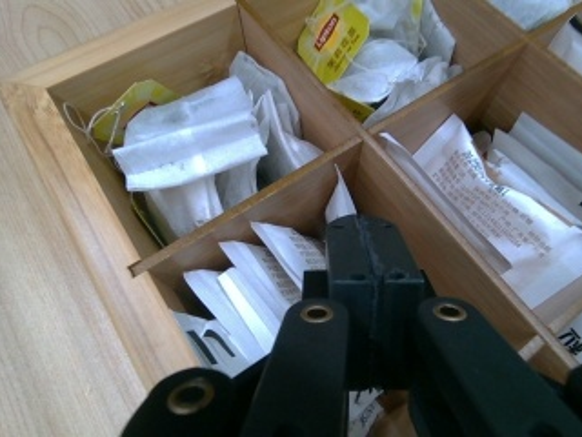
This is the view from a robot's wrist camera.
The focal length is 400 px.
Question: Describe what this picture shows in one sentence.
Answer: A black gripper reaches over a wooden box divided into compartments that hold tea bags and white paper packets, on a light wood-grain surface.

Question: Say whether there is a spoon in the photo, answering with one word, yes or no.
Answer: No

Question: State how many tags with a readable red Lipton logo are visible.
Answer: Just one

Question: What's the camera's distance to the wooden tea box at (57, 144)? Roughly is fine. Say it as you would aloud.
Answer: twelve centimetres

